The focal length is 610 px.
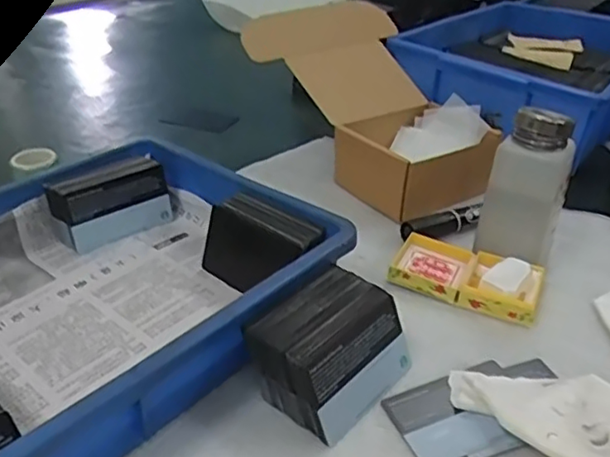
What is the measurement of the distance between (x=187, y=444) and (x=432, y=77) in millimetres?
460

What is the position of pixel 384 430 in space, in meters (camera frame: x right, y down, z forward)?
(0.046, 0.117, 0.348)

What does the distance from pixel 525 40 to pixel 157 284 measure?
65.0cm

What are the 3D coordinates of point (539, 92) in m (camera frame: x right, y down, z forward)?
(0.225, -0.131, 0.583)

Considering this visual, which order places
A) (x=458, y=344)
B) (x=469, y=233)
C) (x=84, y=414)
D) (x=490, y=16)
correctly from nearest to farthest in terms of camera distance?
(x=84, y=414) < (x=458, y=344) < (x=469, y=233) < (x=490, y=16)

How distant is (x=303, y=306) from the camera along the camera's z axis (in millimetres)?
363

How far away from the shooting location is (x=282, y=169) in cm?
61.8

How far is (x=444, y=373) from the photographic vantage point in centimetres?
38.6

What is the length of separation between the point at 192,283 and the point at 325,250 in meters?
0.117

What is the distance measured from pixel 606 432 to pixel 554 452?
2.9cm

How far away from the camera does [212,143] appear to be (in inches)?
28.42

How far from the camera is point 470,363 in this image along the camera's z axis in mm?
395

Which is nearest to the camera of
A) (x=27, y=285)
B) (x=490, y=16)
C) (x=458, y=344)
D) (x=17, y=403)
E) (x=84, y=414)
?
(x=84, y=414)

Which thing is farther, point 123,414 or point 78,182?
point 78,182

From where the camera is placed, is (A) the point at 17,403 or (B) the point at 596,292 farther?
(B) the point at 596,292

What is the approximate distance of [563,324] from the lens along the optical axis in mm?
423

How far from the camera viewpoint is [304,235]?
41.8 centimetres

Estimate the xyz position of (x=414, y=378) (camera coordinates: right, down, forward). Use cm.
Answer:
(7.0, 9.6, 38.5)

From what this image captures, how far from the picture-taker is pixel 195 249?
19.20 inches

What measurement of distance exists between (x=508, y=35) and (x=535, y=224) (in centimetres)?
49.4

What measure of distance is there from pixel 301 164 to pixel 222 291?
218mm

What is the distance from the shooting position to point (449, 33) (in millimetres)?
762

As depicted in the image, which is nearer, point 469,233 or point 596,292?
point 596,292
